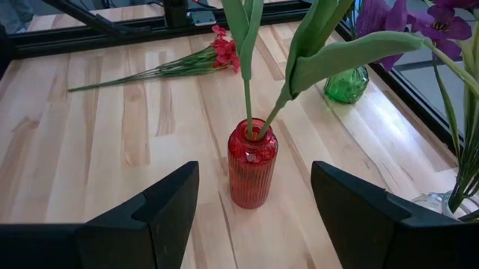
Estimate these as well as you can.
> Any idea how wide the red vase is?
(1) 4.8 centimeters
(2) 3.2 centimeters
(3) 2.2 centimeters
(4) 1.5 centimeters
1
> The tulip leaf at x=341, y=56 and the red vase at x=251, y=152: distance?
(1) 2.4 centimeters
(2) 8.0 centimeters
(3) 14.6 centimeters
(4) 4.4 centimeters
3
> Camera-wise, the red vase or the tulip leaf at x=341, y=56, which is closer?
(1) the red vase
(2) the tulip leaf
2
